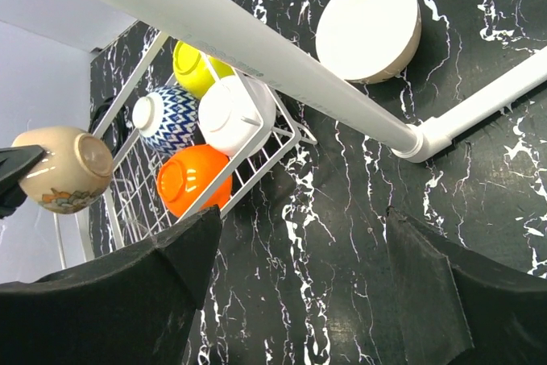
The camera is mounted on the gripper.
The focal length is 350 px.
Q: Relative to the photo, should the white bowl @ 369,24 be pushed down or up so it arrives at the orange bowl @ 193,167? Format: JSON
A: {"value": "down"}
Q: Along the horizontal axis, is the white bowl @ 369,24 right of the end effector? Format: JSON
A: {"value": true}
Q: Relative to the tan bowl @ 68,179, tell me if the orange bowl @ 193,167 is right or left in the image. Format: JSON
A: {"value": "right"}
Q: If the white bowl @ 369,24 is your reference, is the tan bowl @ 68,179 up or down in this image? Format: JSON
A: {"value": "down"}
